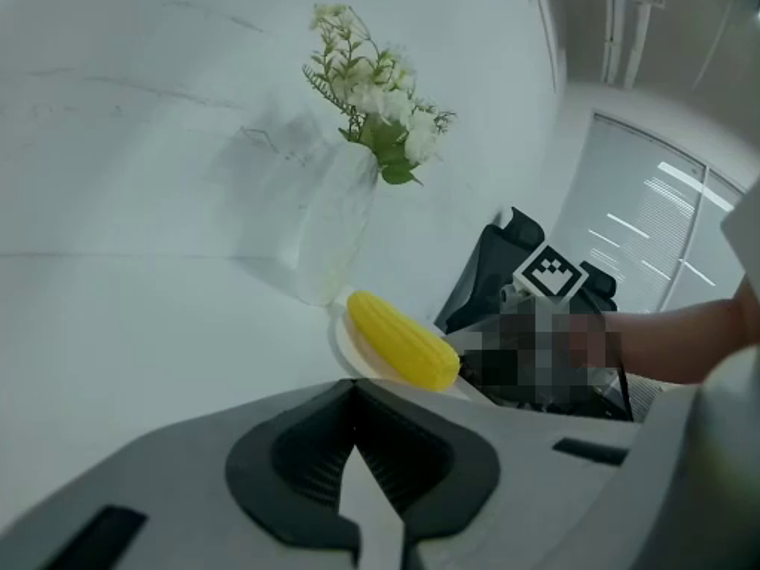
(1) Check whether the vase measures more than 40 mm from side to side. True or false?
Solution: true
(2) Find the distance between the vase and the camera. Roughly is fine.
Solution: Roughly 251 mm.
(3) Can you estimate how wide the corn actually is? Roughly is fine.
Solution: The corn: about 53 mm.
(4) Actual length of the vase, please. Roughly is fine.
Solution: 202 mm end to end.
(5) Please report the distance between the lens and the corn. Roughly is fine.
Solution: It's about 206 mm away.
